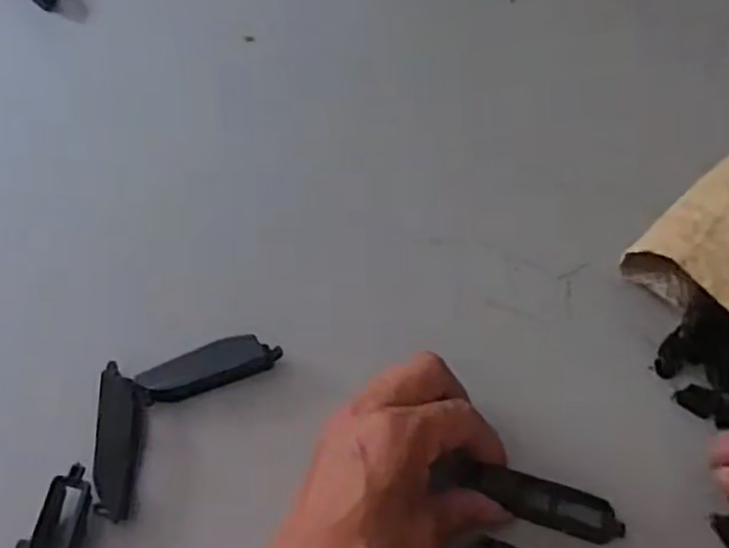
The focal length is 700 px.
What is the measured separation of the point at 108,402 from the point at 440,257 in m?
0.204

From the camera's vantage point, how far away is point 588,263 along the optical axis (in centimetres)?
40.9

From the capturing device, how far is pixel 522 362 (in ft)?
1.287

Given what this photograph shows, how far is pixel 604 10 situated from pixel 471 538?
0.373 m

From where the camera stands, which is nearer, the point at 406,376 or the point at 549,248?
the point at 406,376

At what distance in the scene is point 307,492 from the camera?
0.301 meters

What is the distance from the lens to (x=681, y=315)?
386mm

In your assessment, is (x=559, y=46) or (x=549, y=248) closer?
(x=549, y=248)

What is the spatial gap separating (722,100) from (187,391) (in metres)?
0.381

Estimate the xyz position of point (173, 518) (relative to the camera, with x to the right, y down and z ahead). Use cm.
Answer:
(-9.5, 12.0, 34.2)

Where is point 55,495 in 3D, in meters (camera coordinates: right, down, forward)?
(-0.146, 0.104, 0.322)

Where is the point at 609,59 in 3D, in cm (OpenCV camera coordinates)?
(16.5, -14.6, 49.2)

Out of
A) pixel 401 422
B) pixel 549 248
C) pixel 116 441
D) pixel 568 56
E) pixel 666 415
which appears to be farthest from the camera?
pixel 568 56

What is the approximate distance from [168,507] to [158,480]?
0.045 ft

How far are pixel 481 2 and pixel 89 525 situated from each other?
0.411 m

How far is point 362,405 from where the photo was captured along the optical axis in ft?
1.017

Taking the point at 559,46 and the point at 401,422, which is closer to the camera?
the point at 401,422

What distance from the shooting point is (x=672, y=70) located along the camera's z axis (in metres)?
0.487

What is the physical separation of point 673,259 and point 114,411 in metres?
0.285

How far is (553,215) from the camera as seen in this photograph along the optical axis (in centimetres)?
43.4

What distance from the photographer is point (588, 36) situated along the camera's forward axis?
498 mm

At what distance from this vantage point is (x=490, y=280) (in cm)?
41.2

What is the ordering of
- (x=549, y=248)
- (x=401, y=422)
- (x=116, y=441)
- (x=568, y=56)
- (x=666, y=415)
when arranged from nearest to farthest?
(x=401, y=422), (x=116, y=441), (x=666, y=415), (x=549, y=248), (x=568, y=56)
